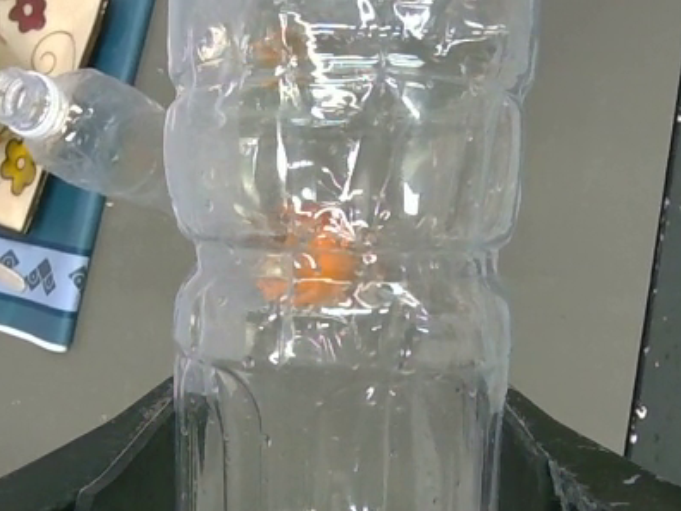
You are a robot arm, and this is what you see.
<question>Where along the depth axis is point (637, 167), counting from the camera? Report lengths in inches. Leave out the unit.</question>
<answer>17</answer>
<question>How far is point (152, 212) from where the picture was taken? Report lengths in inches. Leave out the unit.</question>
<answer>21</answer>
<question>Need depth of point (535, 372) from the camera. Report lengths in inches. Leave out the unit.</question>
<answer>17</answer>
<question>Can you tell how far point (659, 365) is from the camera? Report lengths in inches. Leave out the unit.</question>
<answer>16</answer>
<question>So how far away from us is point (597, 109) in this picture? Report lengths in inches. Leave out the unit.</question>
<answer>18</answer>
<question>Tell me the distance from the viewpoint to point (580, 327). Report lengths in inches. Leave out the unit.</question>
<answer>17</answer>
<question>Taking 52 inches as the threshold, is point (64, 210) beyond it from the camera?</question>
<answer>nope</answer>
